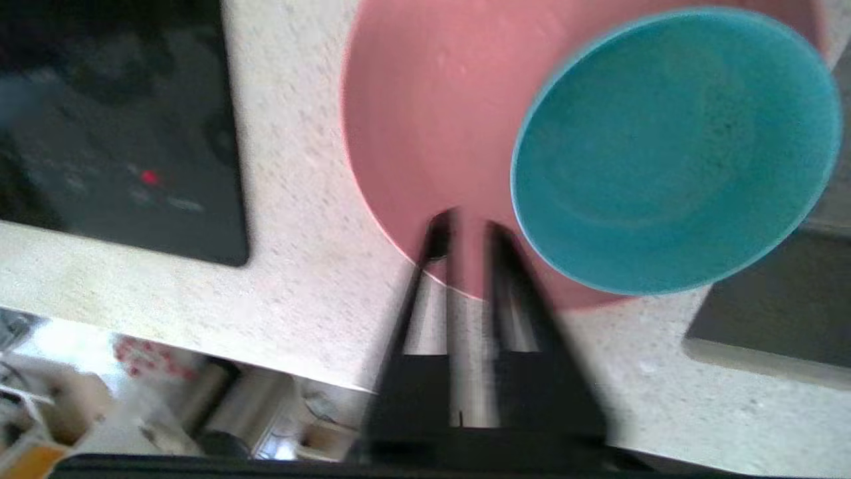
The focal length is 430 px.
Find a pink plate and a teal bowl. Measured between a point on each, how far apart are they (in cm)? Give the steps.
Pink plate: pixel (411, 133), depth ≈ 22.4 cm
Teal bowl: pixel (672, 146), depth ≈ 20.5 cm
Difference in the image plane ≈ 12.5 cm
Depth difference = 22.4 - 20.5 = 1.9 cm
Straight-line distance = sqrt(difference in the image plane^2 + depth difference^2) = sqrt(12.5^2 + 1.9^2) = 12.6 cm
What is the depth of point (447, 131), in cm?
22.3
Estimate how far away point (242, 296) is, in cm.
31.3
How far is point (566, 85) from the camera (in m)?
0.199
